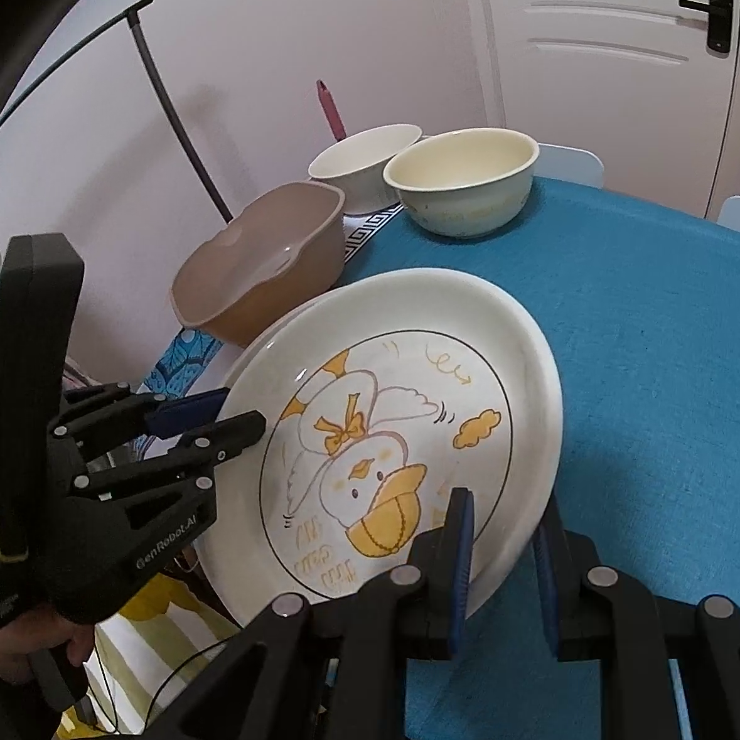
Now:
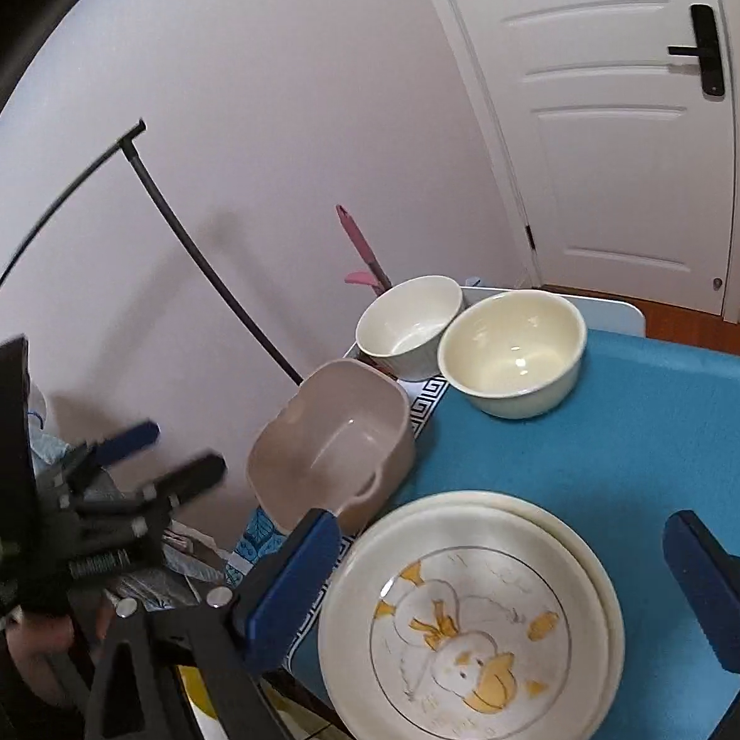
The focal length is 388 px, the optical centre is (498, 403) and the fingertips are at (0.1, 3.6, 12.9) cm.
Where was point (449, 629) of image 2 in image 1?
[355, 429]
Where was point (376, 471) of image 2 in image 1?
[295, 248]
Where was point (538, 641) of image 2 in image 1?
[465, 451]
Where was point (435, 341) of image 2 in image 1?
[385, 161]
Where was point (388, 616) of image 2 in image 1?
[295, 415]
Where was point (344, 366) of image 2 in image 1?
[290, 187]
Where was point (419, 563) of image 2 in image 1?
[347, 353]
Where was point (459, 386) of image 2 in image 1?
[400, 188]
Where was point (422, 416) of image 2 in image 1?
[359, 242]
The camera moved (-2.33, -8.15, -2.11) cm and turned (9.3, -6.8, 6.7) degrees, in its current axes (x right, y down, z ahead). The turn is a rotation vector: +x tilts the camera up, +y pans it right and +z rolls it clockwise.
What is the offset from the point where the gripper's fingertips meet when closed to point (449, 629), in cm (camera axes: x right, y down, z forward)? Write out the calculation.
In image 1: (355, 429)
Lens distortion: too large to triangulate
Depth by eye: about 20.1 cm
Right of the camera: about -2.9 cm
Down from the camera: about 13.4 cm
Offset = (right, down, depth) - fingertips = (-2.9, 13.4, 20.1) - (0.1, 3.6, 12.9) = (-3.0, 9.8, 7.2) cm
Between the fingers? no
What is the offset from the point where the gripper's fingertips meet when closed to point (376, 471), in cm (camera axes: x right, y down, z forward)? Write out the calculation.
In image 1: (295, 248)
Lens distortion: too large to triangulate
Depth by eye: about 24.6 cm
Right of the camera: about -8.1 cm
Down from the camera: about 4.5 cm
Offset = (right, down, depth) - fingertips = (-8.1, 4.5, 24.6) - (0.1, 3.6, 12.9) = (-8.2, 0.9, 11.7) cm
Between the fingers? no
